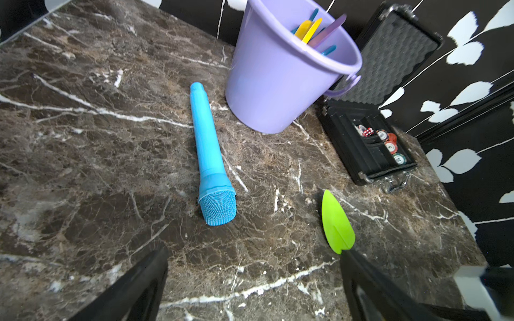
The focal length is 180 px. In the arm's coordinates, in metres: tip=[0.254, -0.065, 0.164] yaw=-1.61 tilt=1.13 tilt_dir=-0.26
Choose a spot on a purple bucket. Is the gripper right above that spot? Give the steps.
Purple bucket: at (267, 83)
Spot straight below the gripper: (196, 276)
Gap right in the picture ≈ 0.042 m
Gap up in the picture ≈ 0.217 m
Picture right, in the arm's axes = (cos(yaw), sin(yaw)) = (cos(-1.61), sin(-1.61)) = (-0.039, -0.999)
Picture up, in the arm's axes = (-sin(yaw), cos(yaw)) = (0.999, -0.039)
Move = gap right × picture right + gap up × picture up = 0.042 × (-0.039, -0.999) + 0.217 × (0.999, -0.039) = (0.215, -0.050) m
Goal = tip + move = (0.254, -0.065) + (0.215, -0.050) = (0.469, -0.115) m
Length of the move = √(0.215² + (-0.050)²) = 0.221 m
Lined up (within 0.02 m)? 0.221 ≥ 0.02, so no
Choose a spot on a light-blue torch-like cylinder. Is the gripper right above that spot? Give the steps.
Light-blue torch-like cylinder: at (208, 149)
Spot straight below the gripper: (196, 276)
Gap right in the picture ≈ -0.014 m (measured in the arm's xy plane; from this camera angle, the point appears right of the landing spot)
Gap up in the picture ≈ 0.140 m
Picture right, in the arm's axes = (cos(yaw), sin(yaw)) = (cos(-1.61), sin(-1.61)) = (-0.039, -0.999)
Picture up, in the arm's axes = (-sin(yaw), cos(yaw)) = (0.999, -0.039)
Move = gap right × picture right + gap up × picture up = -0.014 × (-0.039, -0.999) + 0.140 × (0.999, -0.039) = (0.140, 0.009) m
Goal = tip + move = (0.254, -0.065) + (0.140, 0.009) = (0.394, -0.056) m
Length of the move = √(0.140² + 0.009²) = 0.140 m
Lined up (within 0.02 m)? 0.140 ≥ 0.02, so no
